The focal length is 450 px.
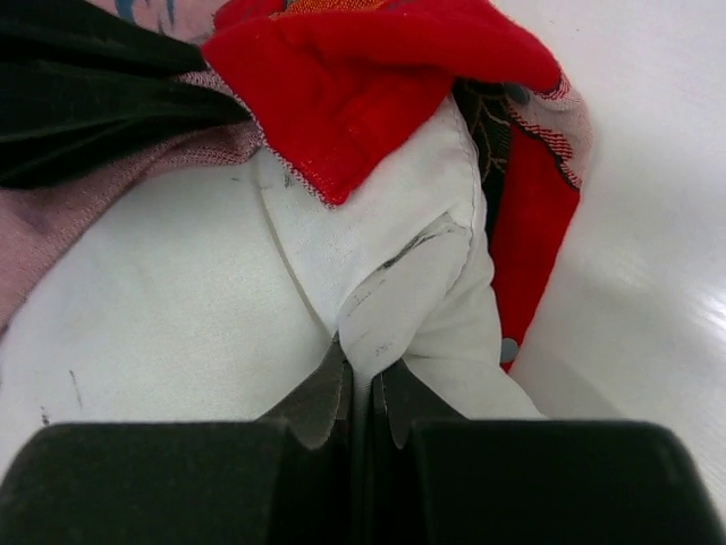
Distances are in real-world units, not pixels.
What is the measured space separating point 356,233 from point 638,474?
110 mm

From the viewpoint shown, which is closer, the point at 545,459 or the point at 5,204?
the point at 545,459

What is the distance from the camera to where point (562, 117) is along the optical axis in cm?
16.2

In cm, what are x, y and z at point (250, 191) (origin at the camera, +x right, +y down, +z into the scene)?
(-4.3, -3.2, 16.5)

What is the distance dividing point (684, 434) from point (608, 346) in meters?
0.046

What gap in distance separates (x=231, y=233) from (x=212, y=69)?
0.059 meters

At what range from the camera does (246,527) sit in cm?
2.8

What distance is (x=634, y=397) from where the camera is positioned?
19.2cm

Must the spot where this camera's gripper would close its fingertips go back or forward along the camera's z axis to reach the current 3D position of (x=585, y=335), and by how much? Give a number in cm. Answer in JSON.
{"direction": "forward", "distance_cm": 5.3}

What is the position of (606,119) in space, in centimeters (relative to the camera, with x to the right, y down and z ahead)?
(11.1, -7.1, 19.8)

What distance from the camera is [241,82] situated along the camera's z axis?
122 mm

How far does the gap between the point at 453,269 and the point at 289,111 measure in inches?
2.57

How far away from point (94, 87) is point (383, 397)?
10.1 centimetres

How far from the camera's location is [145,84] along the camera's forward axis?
116mm

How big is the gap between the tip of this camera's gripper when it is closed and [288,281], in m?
0.035

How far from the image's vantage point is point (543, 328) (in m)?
0.212

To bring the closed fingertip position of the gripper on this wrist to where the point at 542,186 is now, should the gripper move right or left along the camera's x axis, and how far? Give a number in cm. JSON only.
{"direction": "right", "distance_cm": 7.8}

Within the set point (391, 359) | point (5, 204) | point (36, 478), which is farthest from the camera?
point (5, 204)

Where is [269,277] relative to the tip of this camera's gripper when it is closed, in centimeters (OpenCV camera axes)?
(-3.3, -2.3, 1.3)

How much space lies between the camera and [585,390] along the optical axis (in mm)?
202

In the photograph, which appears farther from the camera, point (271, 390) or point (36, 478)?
point (271, 390)

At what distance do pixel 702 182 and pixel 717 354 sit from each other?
0.232 feet

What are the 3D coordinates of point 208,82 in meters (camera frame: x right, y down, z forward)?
(-0.046, -0.057, 0.128)

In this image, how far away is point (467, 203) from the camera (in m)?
0.132

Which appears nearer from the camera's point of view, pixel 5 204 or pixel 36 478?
pixel 36 478

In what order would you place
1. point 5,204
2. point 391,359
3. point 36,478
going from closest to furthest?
point 36,478 → point 391,359 → point 5,204

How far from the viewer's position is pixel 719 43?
176mm
